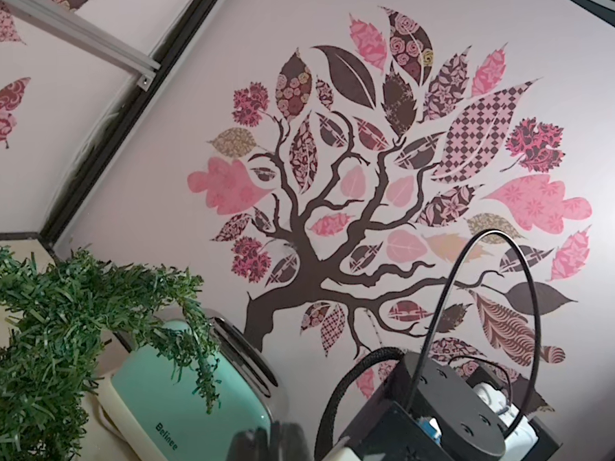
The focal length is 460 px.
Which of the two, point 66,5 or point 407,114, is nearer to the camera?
point 66,5

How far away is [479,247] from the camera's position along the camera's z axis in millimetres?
820

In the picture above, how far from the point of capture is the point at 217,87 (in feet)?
3.022

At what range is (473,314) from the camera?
0.826 m

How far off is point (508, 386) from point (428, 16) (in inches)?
23.84

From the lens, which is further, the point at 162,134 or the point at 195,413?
the point at 162,134

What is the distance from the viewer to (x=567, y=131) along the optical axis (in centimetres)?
78.6

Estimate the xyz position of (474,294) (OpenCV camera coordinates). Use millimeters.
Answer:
(277, 98, 824)

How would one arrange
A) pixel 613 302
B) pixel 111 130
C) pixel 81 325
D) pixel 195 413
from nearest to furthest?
pixel 81 325 < pixel 195 413 < pixel 613 302 < pixel 111 130

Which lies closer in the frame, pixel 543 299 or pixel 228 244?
pixel 543 299

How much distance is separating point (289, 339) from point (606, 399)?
50.8 cm

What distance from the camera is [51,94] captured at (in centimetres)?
79.8

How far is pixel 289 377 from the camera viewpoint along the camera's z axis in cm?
89.0

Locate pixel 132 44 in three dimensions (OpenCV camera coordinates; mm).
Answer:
(-351, -350, 870)

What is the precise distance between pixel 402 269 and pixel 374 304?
0.252 ft

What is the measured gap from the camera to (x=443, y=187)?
828 millimetres

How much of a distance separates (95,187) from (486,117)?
0.810 m

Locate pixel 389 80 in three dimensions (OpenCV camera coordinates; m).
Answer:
(0.145, -0.257, 0.843)

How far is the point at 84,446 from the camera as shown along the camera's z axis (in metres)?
0.650

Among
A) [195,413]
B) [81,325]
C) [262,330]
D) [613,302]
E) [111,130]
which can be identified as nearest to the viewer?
[81,325]

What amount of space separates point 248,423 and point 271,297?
0.836ft

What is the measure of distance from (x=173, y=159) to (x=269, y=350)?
16.31 inches

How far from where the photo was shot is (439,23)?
2.697 ft
